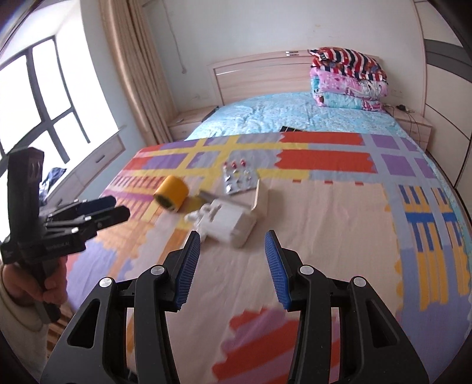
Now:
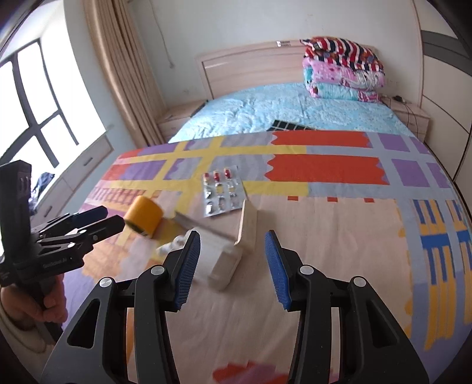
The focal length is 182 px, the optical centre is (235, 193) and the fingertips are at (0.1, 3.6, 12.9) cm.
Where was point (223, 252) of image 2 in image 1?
[242, 214]
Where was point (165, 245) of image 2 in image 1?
[192, 213]
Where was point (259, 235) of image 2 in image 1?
[270, 207]
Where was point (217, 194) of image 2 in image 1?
[235, 178]
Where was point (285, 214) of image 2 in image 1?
[291, 192]
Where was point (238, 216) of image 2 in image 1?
[253, 192]
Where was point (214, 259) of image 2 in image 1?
[234, 221]
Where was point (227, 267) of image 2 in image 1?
[245, 225]
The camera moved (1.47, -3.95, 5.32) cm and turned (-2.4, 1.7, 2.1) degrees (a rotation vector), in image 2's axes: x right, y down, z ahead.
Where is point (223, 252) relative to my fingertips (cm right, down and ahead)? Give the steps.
Match in image 1: (242, 214)
Lens distortion: small
Without the rotation = (242, 214) rotated by (2.4, -1.7, -2.1) degrees = (237, 206)
Disparity in y = 206 − 252 = -46 px
Pixels from centre = 206 − 193 = 13 px
Depth = (focal length × move down − pixels from centre × move ahead) ÷ disparity = (182 × (-3.95) − 13 × 5.32) ÷ (-46) = (-718.9 − 69.16) ÷ (-46) = -788.06 ÷ (-46) = 17.1 cm
Right of the camera ≈ -1.2 cm
Down from the camera ≈ 5.8 cm
Offset = (right, down, depth) − fingertips = (-1.2, 5.8, 17.1) − (0.1, 3.6, 12.9) = (-1.3, 2.2, 4.2) cm
If I closed now, would that point be between the fingertips? no
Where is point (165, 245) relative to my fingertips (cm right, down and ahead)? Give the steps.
Match in image 1: (192, 213)
Lens distortion: too large to triangulate
Depth ≈ 18.7 cm
Right of the camera ≈ -7.9 cm
Down from the camera ≈ 5.9 cm
Offset = (right, down, depth) − fingertips = (-7.9, 5.9, 18.7) − (0.1, 3.6, 12.9) = (-8.0, 2.3, 5.8) cm
If I closed now, would that point be between the fingertips? no
